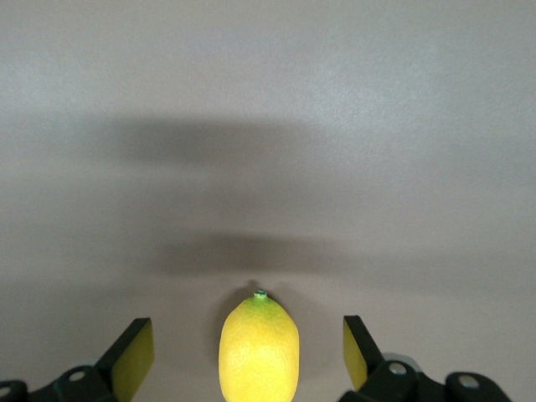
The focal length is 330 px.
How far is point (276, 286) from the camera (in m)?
0.260
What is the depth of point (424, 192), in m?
0.237
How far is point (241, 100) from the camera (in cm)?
22.7
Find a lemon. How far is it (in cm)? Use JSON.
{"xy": [260, 342], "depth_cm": 21.7}
